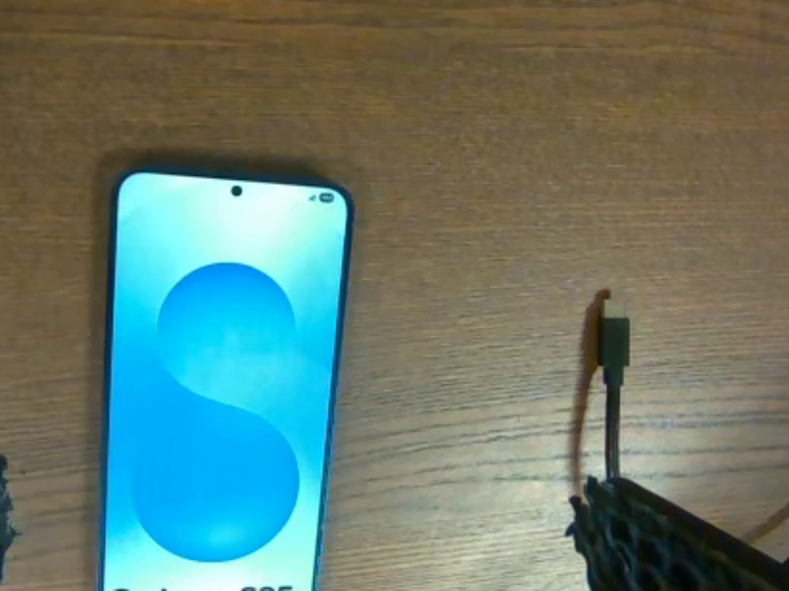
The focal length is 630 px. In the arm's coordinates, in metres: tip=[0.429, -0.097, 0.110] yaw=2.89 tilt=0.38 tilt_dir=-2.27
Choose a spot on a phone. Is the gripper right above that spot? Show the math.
Phone: at (229, 400)
Where the gripper would land: (246, 348)
Gap right in the image ~ -0.006 m
Gap up in the image ~ -0.018 m
Image right, in the arm's axes = (cos(yaw), sin(yaw)) = (cos(2.89), sin(2.89)) = (-0.969, 0.249)
Image up, in the arm's axes = (-sin(yaw), cos(yaw)) = (-0.249, -0.969)
Move = gap right * image right + gap up * image up = -0.006 * (-0.969, 0.249) + (-0.018) * (-0.249, -0.969) = (0.010, 0.016) m
New position = tip + move = (0.429, -0.097) + (0.010, 0.016) = (0.439, -0.081) m
Distance to move = sqrt(0.010**2 + 0.016**2) = 0.019 m
Lined up (within 0.02 m)? 0.019 < 0.02, so yes
